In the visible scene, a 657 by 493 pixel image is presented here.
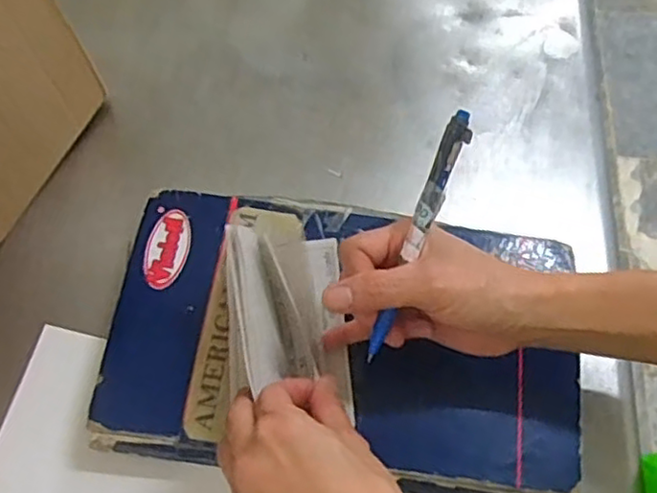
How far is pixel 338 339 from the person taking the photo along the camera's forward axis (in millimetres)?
375

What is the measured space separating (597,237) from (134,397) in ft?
1.08

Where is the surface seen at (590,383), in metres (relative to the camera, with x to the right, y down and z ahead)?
(0.168, 0.087, 0.418)

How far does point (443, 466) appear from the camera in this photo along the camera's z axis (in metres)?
0.36

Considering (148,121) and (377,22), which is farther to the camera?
(377,22)

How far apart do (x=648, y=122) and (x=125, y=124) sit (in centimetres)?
126.9

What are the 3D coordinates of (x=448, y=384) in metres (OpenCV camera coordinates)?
(0.070, 0.081, 0.383)

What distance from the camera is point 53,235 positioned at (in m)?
0.43

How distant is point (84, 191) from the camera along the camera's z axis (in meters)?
0.45

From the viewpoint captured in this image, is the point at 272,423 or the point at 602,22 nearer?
the point at 272,423

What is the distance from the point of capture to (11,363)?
402 millimetres

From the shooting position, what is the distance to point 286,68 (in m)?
0.51

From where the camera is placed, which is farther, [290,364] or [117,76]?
[117,76]

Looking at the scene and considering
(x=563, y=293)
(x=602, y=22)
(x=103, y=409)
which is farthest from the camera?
(x=602, y=22)

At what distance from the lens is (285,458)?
0.28 m

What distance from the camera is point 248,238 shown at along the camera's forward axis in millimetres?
355

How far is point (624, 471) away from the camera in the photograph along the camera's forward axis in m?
0.40

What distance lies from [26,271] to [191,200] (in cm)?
11.8

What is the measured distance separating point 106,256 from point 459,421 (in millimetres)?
247

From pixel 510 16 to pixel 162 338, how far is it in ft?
1.25

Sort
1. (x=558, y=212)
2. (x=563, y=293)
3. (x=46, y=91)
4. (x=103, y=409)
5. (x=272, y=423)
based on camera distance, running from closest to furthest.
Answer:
1. (x=272, y=423)
2. (x=563, y=293)
3. (x=103, y=409)
4. (x=46, y=91)
5. (x=558, y=212)

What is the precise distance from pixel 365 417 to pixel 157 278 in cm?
15.0

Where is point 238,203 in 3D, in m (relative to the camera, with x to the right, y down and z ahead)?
(-0.058, -0.028, 0.423)
